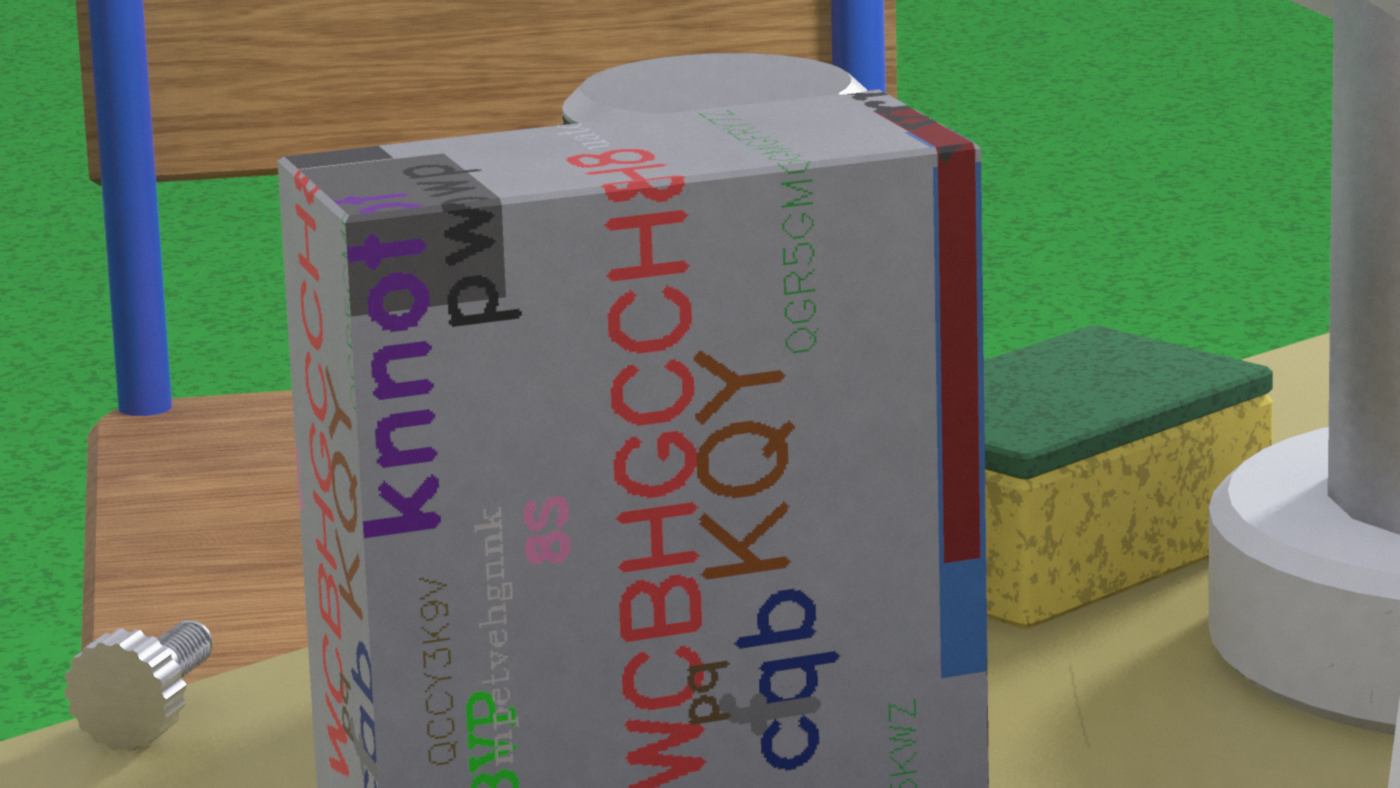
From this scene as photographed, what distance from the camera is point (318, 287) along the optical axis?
0.597 m

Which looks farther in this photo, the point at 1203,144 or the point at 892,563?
the point at 1203,144

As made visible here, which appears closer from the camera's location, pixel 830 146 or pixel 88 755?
pixel 830 146

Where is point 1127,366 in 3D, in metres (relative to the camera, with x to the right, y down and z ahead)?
(0.098, -0.006, 0.978)

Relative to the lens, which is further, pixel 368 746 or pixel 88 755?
pixel 88 755

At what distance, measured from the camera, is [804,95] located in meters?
0.895

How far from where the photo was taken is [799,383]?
60.6 centimetres

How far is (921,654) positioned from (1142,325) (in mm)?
3323

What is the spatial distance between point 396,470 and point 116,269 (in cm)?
161.7

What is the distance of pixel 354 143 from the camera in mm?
2191

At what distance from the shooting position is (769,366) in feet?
1.982

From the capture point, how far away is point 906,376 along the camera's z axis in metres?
0.612

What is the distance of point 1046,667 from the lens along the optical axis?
91.0 centimetres

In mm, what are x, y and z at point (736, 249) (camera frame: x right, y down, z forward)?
(5, -20, 598)

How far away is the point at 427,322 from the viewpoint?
0.585m

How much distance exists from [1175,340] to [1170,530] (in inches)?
115.62

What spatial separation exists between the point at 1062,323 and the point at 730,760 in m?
3.339
